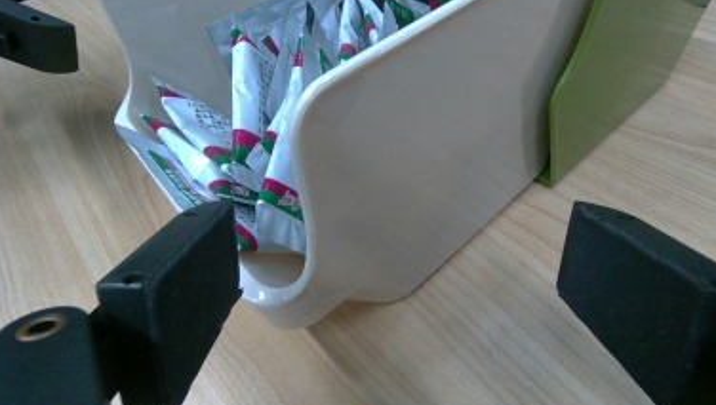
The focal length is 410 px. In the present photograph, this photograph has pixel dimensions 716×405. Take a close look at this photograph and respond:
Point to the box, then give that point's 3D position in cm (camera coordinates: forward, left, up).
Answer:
(412, 156), at (10.7, -1.4, 1.2)

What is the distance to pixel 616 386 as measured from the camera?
0.138 m

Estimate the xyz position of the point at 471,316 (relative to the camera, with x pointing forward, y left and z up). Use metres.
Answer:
(0.160, -0.044, -0.044)

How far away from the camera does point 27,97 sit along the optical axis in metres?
0.302

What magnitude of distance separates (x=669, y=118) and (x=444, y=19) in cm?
20.5

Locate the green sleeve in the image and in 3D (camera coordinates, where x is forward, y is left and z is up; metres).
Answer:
[619,63], at (0.163, -0.103, 0.055)

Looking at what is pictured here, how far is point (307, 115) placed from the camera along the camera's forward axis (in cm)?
7.2

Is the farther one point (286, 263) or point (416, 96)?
point (286, 263)

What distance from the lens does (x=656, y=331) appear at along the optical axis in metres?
0.072

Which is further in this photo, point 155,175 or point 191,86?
point 191,86

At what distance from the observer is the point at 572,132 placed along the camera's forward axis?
16.9 centimetres

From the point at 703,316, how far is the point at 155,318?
0.277 feet

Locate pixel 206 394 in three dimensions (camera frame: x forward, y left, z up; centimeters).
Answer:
(14.9, 5.5, -7.0)

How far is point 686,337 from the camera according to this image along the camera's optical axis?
0.066 m

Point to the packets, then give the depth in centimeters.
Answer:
(258, 99), 14.7 centimeters

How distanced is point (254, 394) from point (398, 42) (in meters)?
0.129

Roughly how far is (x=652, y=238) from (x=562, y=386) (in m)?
0.086

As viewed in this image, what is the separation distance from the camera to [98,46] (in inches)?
13.71

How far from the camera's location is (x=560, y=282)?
0.099 meters

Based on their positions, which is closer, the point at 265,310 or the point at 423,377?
the point at 265,310
